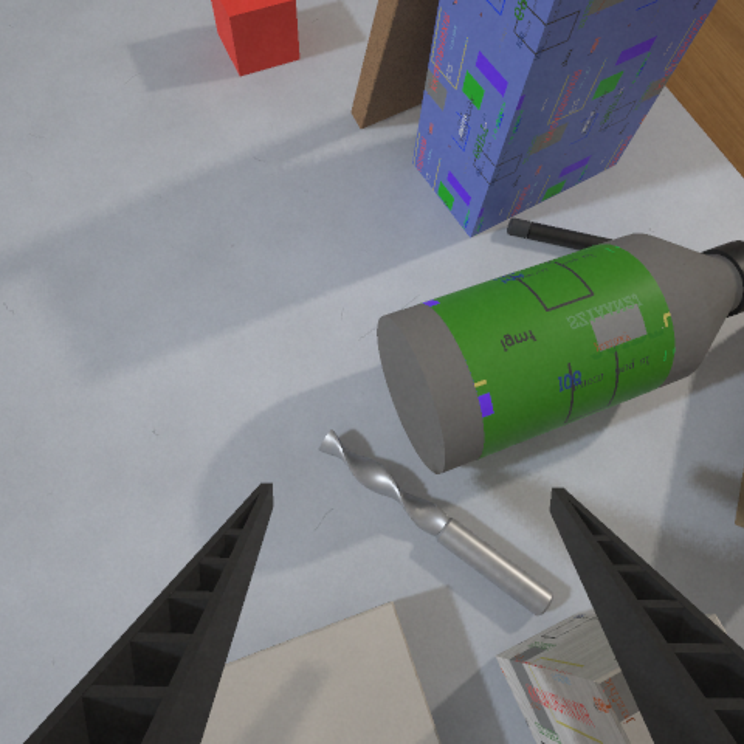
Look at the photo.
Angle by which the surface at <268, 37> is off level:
90 deg
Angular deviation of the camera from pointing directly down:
22 deg
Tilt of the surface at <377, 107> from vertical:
14 deg
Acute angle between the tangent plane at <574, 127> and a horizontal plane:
90 deg
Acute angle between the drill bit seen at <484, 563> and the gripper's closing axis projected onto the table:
35 deg
